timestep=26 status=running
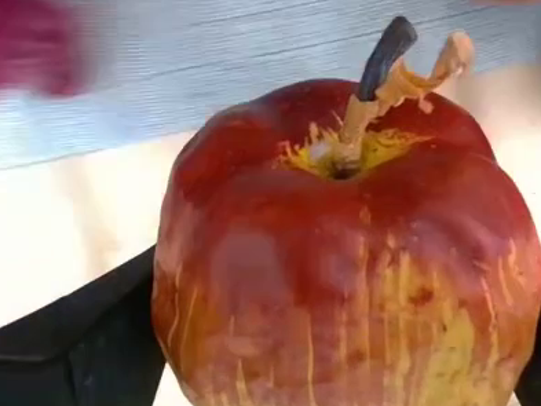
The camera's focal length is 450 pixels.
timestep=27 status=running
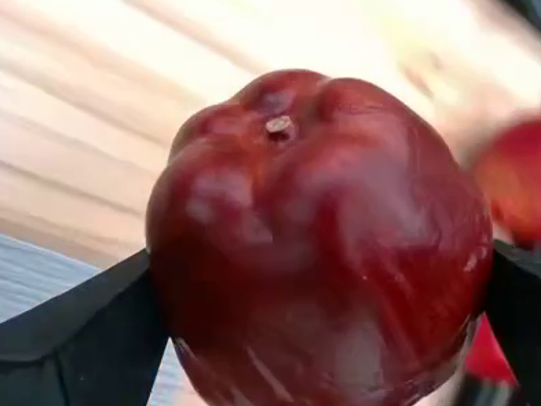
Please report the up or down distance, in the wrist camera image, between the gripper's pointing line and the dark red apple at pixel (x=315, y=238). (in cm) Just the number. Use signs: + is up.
2.1
